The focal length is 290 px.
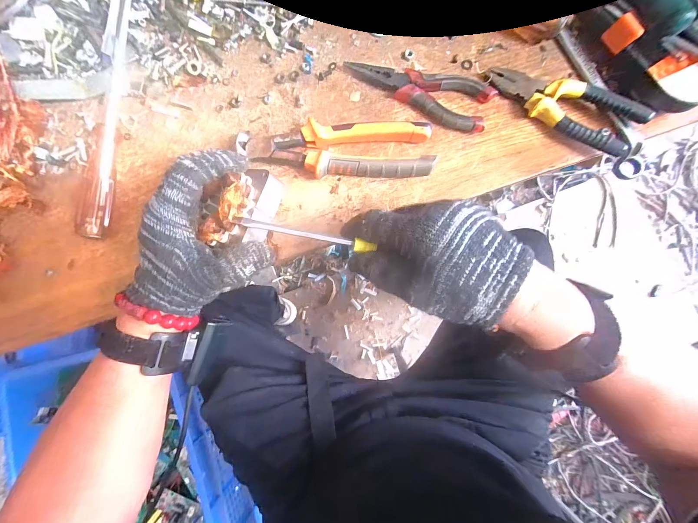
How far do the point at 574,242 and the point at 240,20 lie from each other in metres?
1.141

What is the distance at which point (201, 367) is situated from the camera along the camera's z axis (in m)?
0.299

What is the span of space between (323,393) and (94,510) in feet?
0.857

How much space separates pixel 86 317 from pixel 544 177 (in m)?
1.257

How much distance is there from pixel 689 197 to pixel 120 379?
1.600m

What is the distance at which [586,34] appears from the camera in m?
0.314

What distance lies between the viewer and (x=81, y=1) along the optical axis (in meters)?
0.318

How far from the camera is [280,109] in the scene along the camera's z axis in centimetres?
31.8

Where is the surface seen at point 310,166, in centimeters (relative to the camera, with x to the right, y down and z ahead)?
(-3.8, -9.5, 29.2)

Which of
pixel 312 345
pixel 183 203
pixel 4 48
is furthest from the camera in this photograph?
pixel 312 345

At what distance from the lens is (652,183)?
3.406 ft

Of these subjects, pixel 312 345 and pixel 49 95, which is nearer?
pixel 49 95

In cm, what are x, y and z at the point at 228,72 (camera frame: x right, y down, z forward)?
(-13.3, -20.7, 32.3)

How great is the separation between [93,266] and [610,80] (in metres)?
0.578

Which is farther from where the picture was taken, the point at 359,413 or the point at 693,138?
the point at 693,138

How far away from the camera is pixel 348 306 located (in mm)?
977

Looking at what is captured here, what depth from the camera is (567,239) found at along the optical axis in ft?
3.329

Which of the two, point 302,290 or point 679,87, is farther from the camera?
point 302,290

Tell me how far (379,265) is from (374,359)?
79.8 centimetres

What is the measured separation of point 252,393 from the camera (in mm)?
423

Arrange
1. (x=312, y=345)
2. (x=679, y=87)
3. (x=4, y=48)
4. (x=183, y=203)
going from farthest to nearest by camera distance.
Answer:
1. (x=312, y=345)
2. (x=4, y=48)
3. (x=679, y=87)
4. (x=183, y=203)

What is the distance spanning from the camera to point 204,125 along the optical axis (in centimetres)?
31.9

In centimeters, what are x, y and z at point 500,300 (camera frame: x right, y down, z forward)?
(9.7, 2.5, 18.8)
